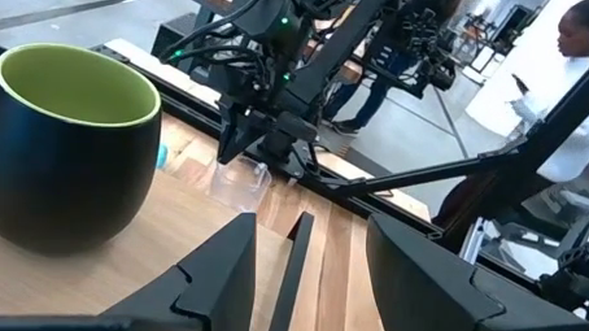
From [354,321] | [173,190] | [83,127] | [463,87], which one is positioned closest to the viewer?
[83,127]

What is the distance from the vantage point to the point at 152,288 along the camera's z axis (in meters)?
0.07

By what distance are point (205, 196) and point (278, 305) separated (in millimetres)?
137

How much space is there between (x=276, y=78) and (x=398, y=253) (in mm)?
437

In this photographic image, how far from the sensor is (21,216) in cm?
22.5

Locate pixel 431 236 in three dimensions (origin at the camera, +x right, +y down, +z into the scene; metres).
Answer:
(0.256, 0.134, 0.797)

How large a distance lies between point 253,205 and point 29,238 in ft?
1.39

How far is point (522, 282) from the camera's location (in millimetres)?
825

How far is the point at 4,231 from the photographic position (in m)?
0.24

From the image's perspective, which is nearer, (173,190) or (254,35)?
(173,190)

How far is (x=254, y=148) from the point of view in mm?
758

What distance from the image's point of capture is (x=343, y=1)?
0.48 m

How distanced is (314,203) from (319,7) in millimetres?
364

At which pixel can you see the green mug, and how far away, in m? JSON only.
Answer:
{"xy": [64, 147], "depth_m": 0.205}

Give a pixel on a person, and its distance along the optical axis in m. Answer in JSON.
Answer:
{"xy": [572, 96], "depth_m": 0.612}

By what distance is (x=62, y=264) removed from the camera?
0.26 metres

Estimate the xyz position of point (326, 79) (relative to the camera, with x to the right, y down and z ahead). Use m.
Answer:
(0.040, -0.109, 0.535)

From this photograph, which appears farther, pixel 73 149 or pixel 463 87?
pixel 463 87

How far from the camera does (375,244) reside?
9.7 centimetres
